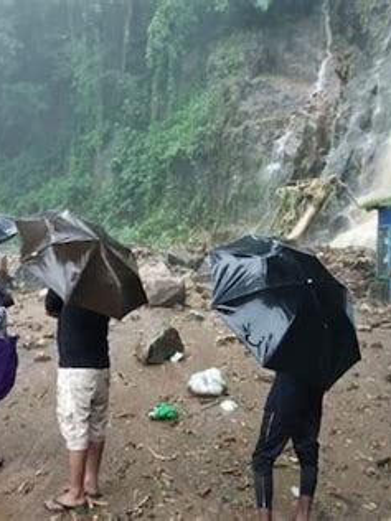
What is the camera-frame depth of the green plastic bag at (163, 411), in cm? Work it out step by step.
Edges: (148, 413), (179, 413)
True size parallel to the image plane ≈ 24.7 cm
Size in the image = 179 - 148 = 31 px
Focal length ≈ 710 px
Depth = focal length · true size / size in the image = 710 · 24.7 / 31 = 565.7 cm
